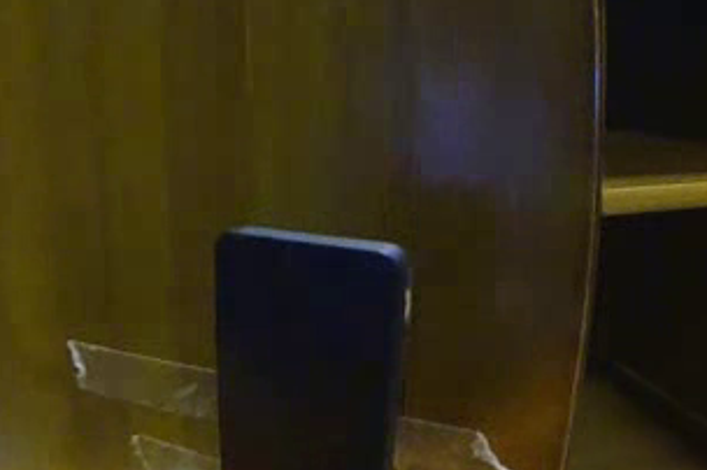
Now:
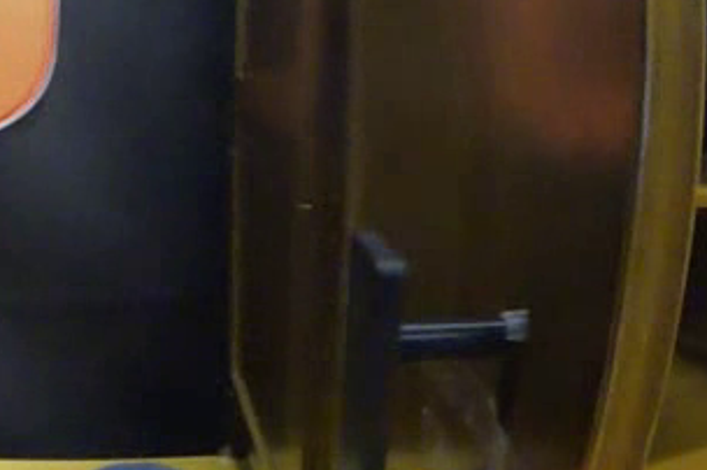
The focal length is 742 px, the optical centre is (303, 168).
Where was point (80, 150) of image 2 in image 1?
out of view
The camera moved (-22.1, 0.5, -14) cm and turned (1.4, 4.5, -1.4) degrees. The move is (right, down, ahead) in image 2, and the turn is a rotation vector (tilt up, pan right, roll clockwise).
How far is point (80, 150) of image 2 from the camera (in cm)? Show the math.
Match in image 1: out of view, so can't triangulate
Depth by eye ~ 69.2 cm
